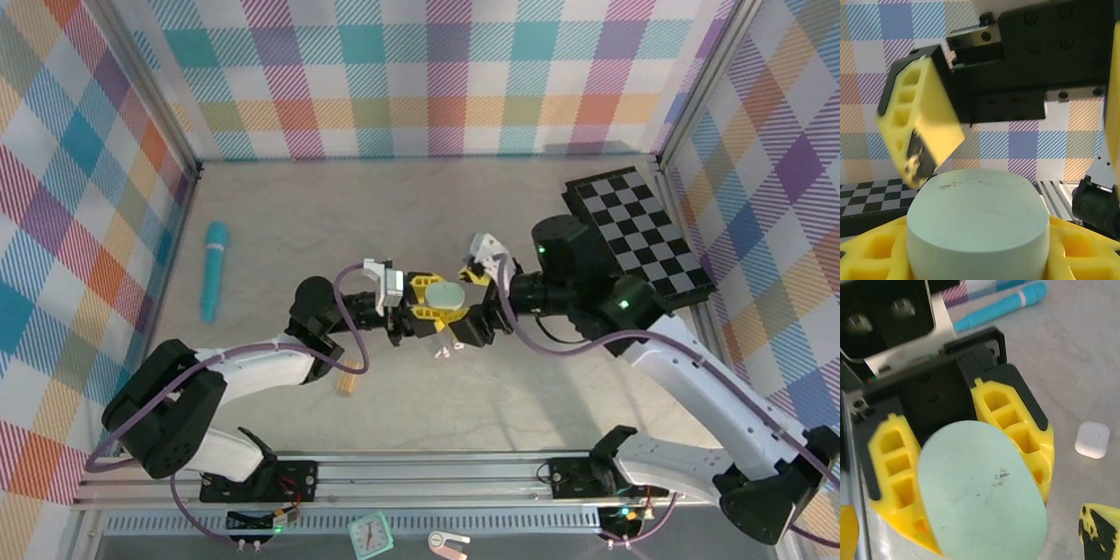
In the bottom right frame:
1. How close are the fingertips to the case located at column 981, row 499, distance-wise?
0.4 in in a straight line.
